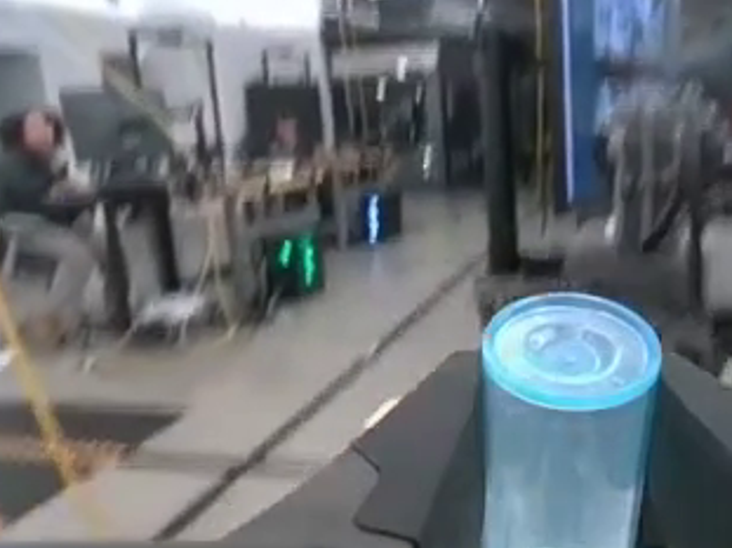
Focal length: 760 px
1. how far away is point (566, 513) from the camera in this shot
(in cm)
Depth: 9.6 centimeters.
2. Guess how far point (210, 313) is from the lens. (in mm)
I'd say 4786 millimeters.
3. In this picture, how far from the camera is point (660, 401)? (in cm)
Its depth is about 9.0 centimeters.
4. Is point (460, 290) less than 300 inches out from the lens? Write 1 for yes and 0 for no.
1
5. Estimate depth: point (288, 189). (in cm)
538.6 centimeters.
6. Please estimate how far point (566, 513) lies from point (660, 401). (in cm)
Close to 2.0 centimeters.
